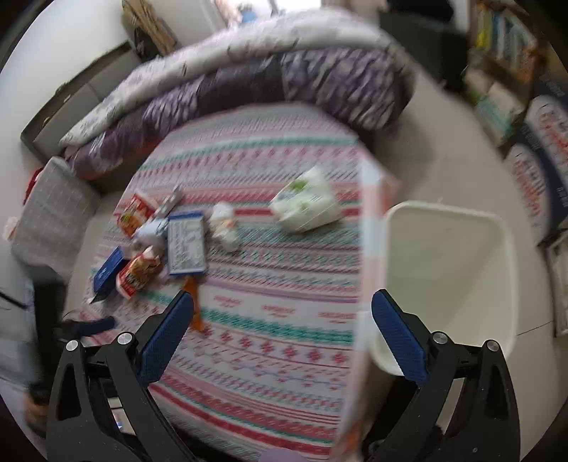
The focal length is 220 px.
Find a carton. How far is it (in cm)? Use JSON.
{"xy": [186, 245], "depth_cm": 30.0}
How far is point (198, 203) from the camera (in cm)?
37.8
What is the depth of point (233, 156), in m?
0.403
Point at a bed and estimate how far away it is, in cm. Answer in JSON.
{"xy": [248, 82], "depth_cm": 47.1}
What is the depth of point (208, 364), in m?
0.239
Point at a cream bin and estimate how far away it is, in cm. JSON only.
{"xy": [451, 277], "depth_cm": 35.2}
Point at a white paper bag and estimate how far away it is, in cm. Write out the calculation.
Pixel: (306, 206)
Endpoints: (276, 219), (333, 189)
Size in the image = sqrt((333 - 276)^2 + (219 - 189)^2) = 64 px
True size ≈ 8.2 cm
Distance = focal length * true size / size in the image = 220 * 8.2 / 64 = 28.2 cm
